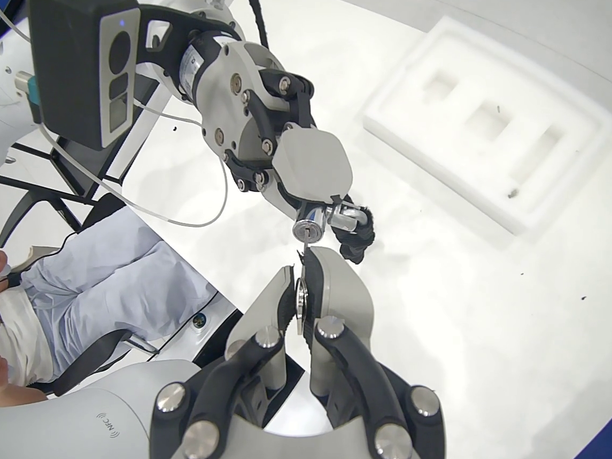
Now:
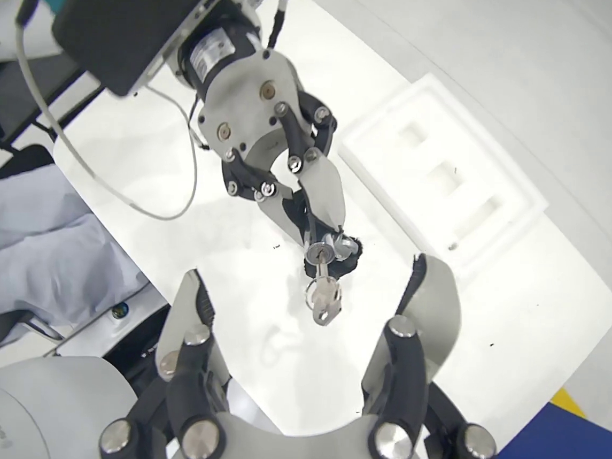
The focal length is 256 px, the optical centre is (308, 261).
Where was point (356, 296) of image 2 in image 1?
[413, 267]
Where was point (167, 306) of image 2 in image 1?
[236, 311]
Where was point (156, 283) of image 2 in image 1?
[224, 291]
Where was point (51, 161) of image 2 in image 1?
[123, 204]
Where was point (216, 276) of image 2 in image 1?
[270, 273]
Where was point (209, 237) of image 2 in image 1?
[258, 238]
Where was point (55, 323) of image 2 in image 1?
[149, 338]
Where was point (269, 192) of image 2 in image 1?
moved
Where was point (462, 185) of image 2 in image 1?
[510, 124]
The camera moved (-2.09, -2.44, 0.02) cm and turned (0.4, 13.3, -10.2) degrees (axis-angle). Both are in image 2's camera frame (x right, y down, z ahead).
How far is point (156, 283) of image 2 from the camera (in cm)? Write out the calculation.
Same point in image 1: (224, 291)
Lens distortion: small
Corrected for the turn = (224, 291) rotated by (-0.4, -13.3, 10.2) degrees = (147, 274)
Parallax in x = 147 − 156 = -9 px, too small to triangulate
Depth by eye ≈ 45.6 cm
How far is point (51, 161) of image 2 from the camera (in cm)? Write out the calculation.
Same point in image 1: (123, 204)
Lens distortion: too large to triangulate
Depth by eye ≈ 63.3 cm
